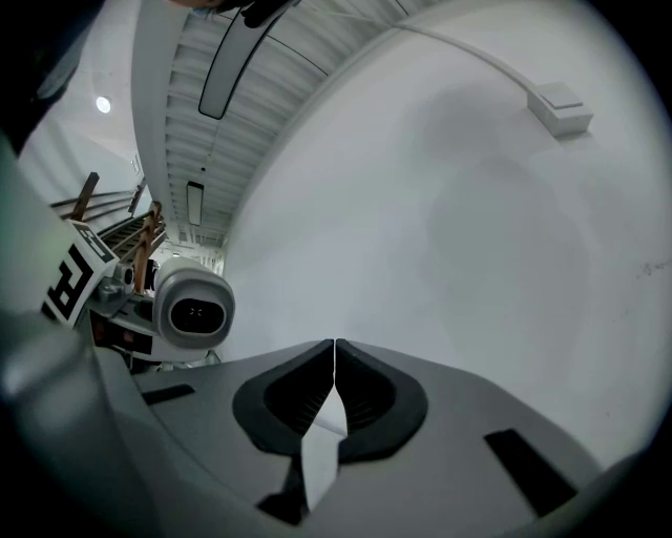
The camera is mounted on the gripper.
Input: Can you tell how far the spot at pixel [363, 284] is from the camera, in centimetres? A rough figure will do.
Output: The spot at pixel [363, 284] sits about 31 centimetres away.
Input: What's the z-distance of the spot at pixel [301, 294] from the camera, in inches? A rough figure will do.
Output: Maybe 19 inches.
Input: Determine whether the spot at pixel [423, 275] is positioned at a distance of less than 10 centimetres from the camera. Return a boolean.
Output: false
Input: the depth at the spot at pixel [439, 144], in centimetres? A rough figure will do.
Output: Somewhere near 22 centimetres.
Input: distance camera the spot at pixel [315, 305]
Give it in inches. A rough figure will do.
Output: Close to 17 inches.
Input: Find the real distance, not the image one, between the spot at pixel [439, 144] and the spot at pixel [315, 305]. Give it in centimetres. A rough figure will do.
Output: My estimate is 46 centimetres.
